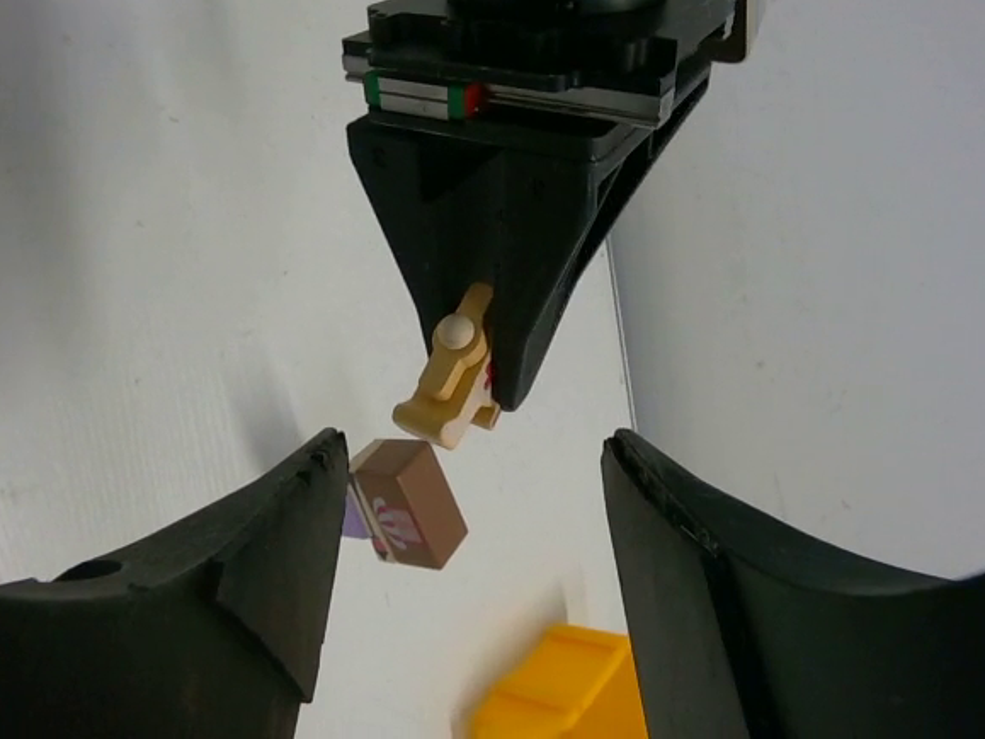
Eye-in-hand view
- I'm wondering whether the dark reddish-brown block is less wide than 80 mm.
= Yes.
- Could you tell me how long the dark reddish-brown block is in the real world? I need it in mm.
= 68
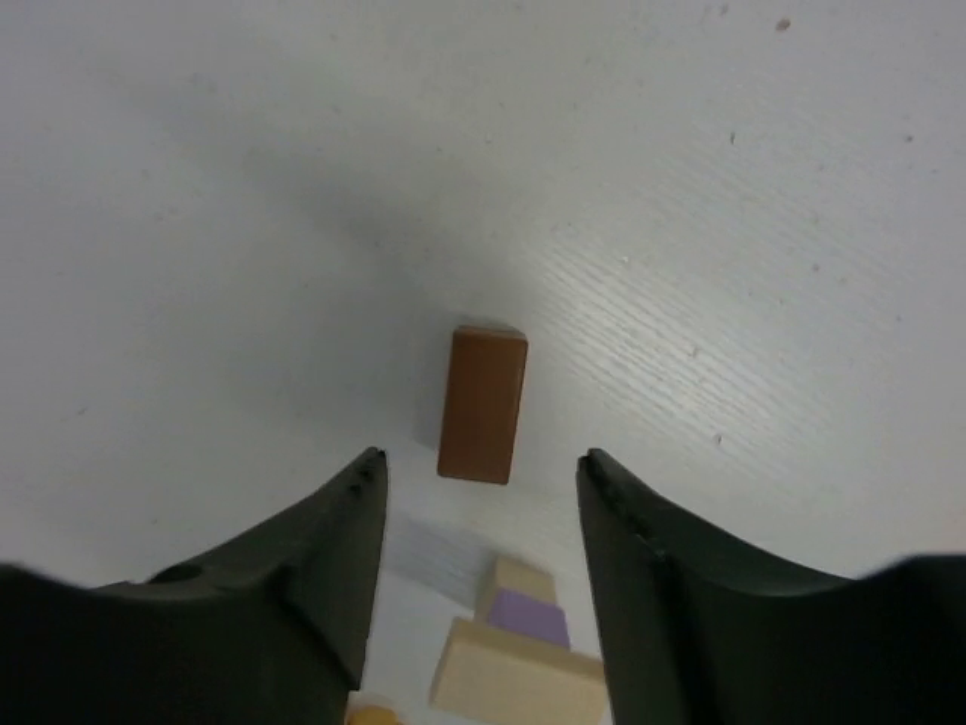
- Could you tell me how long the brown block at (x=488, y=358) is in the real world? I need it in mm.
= 61
